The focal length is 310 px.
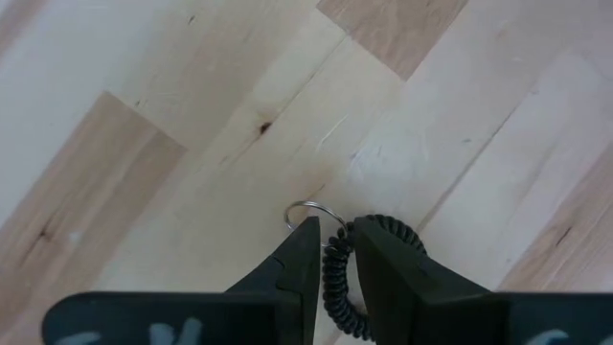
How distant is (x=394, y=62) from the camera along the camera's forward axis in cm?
12.1

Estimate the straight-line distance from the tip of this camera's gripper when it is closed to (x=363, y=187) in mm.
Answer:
23

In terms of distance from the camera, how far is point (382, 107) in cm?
12.2

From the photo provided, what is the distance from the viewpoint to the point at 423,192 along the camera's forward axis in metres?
0.126

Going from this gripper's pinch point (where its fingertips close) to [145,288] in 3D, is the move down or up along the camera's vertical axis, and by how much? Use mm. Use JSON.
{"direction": "down", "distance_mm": 26}

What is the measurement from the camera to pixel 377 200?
12.5 centimetres

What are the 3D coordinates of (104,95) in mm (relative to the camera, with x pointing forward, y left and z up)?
(114, 75, 29)

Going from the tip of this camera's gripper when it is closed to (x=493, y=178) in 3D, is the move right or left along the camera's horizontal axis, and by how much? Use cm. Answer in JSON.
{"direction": "right", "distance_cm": 6.6}

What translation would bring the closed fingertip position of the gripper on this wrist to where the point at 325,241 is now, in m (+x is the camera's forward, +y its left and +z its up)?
(0.015, 0.004, -0.008)

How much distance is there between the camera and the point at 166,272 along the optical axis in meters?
0.120

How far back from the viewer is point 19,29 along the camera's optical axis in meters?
0.110

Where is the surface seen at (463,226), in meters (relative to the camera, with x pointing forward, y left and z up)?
(0.128, -0.064, -0.022)

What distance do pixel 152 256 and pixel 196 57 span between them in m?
0.077

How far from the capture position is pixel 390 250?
0.258 feet

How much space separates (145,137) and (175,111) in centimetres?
1.5

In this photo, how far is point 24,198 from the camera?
0.114 meters

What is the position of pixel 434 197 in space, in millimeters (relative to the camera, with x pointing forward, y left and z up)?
(127, -51, -10)

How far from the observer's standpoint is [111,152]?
0.379 feet

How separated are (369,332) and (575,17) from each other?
152 mm

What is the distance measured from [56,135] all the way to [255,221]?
7.9 centimetres

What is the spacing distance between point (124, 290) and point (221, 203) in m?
0.051

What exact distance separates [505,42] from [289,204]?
10.8 centimetres
